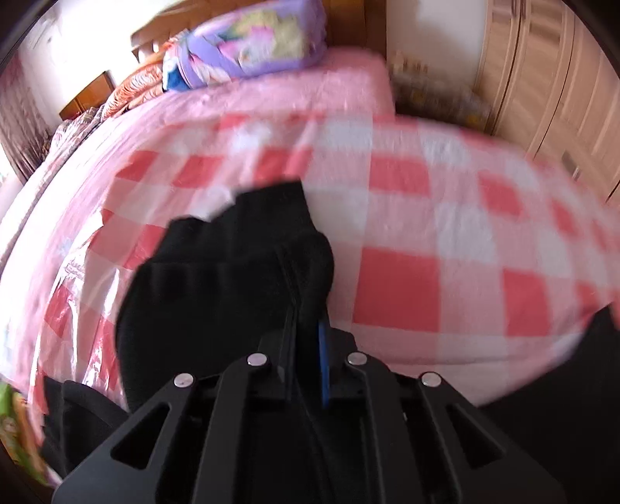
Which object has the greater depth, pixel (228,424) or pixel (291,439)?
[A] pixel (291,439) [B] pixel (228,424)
[A] pixel (291,439)

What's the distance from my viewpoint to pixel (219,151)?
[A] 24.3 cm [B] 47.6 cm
[A] 24.3 cm

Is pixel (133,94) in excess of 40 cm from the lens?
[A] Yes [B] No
[A] Yes

